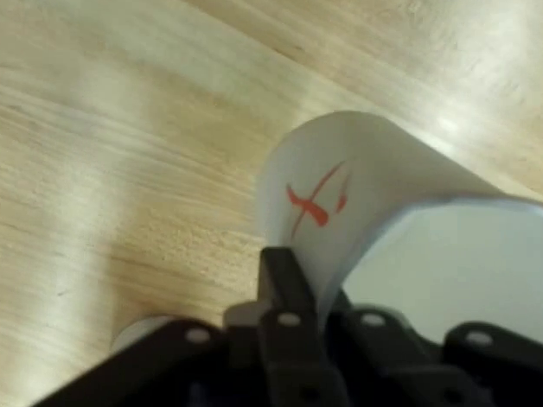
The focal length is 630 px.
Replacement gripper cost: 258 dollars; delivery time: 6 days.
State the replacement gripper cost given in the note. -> 258 dollars
What distance is pixel (x=174, y=244) from the camera at, in m? A rough figure will do. Reply in plain English. -> It's about 0.28 meters away.
Estimate how far from the lens pixel (x=518, y=106) is. Report lengths in m. A rough figure will do. Reply in plain English. -> The camera is 0.28 meters from pixel (x=518, y=106).
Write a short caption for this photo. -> Black gripper at a red-marked white cup
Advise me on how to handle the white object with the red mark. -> Grip it gently so its thin wall doesn't get crushed or bent.
Which is farther away in this picture, pixel (x=501, y=225) or pixel (x=32, y=50)? Reply in plain English. -> Pixel (x=32, y=50) is more distant.
Estimate the distance from the camera to the white paper cup at (x=379, y=162). Report lengths in m. A rough figure will do. Reply in plain English. -> It's about 0.16 meters away.
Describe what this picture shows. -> A black gripper is at the rim of a white cup with a red mark, above a light wood surface, with part of another white object at the lower left.
